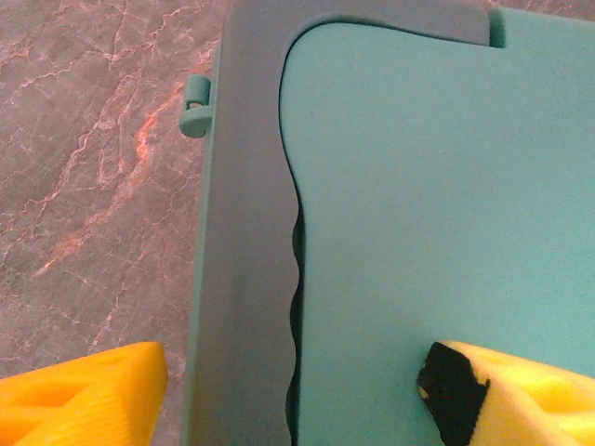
Depth to point (295, 57), please. Answer in a sentence.

Measured from the camera, point (295, 57) is 0.09 m away.

For this image, determine the depth of point (318, 399). Answer in a sentence.

The depth of point (318, 399) is 0.08 m.

For point (547, 93) and point (244, 354), whose distance to the camera is larger? Answer in a sentence.

Seen from the camera, of point (547, 93) and point (244, 354) the further one is point (547, 93).

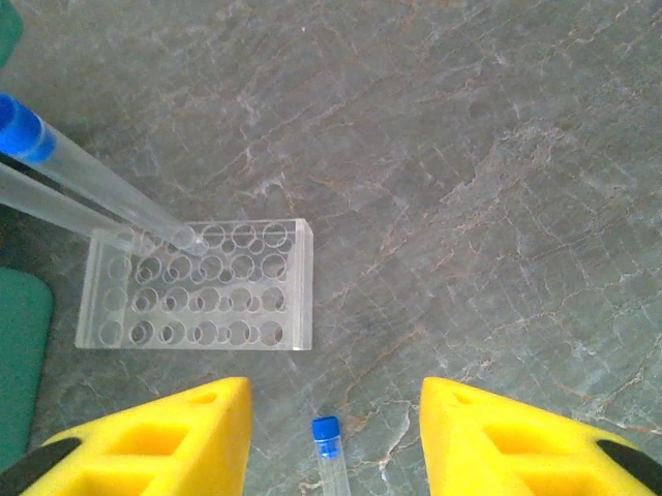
Depth to point (236, 205), please. Answer in a sentence.

Measured from the camera, point (236, 205) is 0.28 m away.

For this image, determine the depth of point (410, 163). Answer in a sentence.

The depth of point (410, 163) is 0.28 m.

For point (178, 91) and point (128, 236), whose distance to the camera is larger? Answer in a sentence.

Seen from the camera, of point (178, 91) and point (128, 236) the further one is point (178, 91).

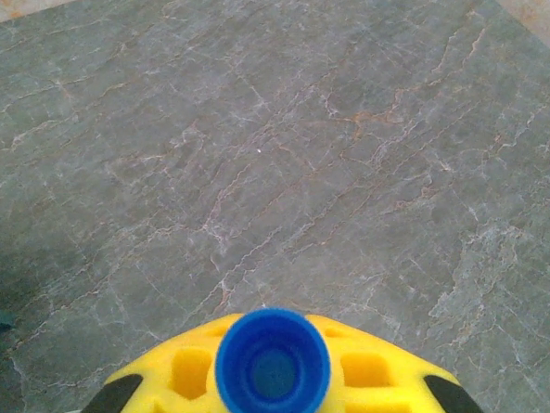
Depth to point (60, 125), please. Answer in a sentence.

Measured from the camera, point (60, 125) is 0.31 m away.

For this image, determine the depth of point (163, 356). Answer in a sentence.

The depth of point (163, 356) is 0.07 m.

For point (519, 303) and point (48, 45), whose distance to the camera is larger? Answer in a sentence.

Seen from the camera, of point (519, 303) and point (48, 45) the further one is point (48, 45).

